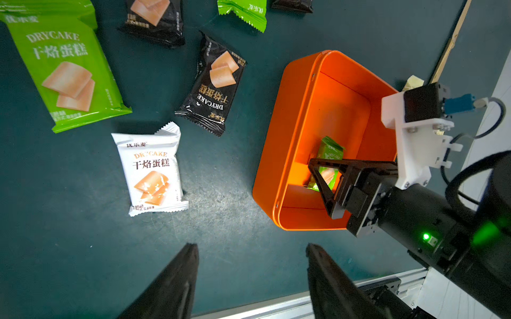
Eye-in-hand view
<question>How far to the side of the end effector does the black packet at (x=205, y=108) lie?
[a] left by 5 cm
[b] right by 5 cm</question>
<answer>[a]</answer>
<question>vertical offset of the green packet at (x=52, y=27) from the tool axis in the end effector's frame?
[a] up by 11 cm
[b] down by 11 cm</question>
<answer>[a]</answer>
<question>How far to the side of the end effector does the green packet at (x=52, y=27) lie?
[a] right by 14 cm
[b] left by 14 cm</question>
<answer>[b]</answer>
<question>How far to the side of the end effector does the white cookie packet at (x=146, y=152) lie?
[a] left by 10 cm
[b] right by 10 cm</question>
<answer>[a]</answer>
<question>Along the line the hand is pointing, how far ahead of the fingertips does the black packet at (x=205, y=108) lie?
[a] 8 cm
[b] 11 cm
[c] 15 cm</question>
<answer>[b]</answer>
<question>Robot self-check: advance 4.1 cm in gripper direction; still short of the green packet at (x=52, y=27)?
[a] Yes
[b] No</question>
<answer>[a]</answer>
